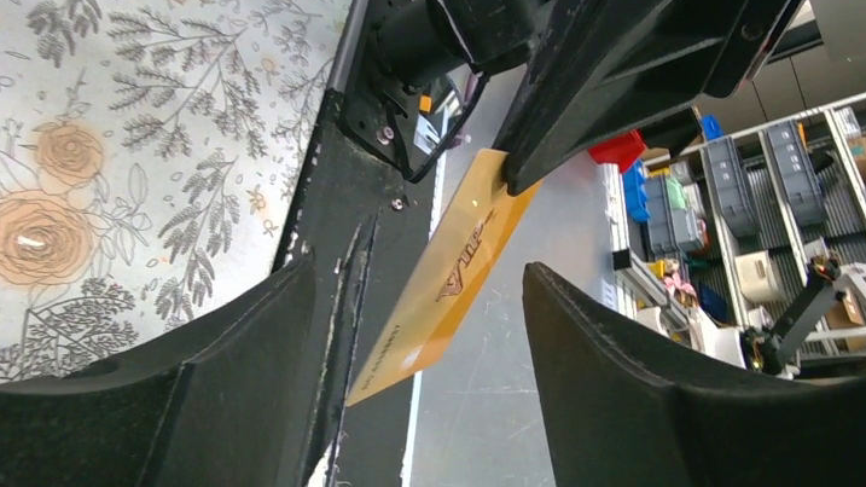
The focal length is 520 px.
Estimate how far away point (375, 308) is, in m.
0.346
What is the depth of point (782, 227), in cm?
332.6
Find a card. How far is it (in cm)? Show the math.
Position in the image: (460, 259)
Edge pixels: (381, 391), (502, 181)
Size in the image = sqrt((502 - 381)**2 + (391 - 181)**2) = 242 px
Physical size ~ 7.7 cm
Depth = focal length * physical size / size in the image = 520 * 7.7 / 242 = 16.5 cm
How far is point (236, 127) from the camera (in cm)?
30.6
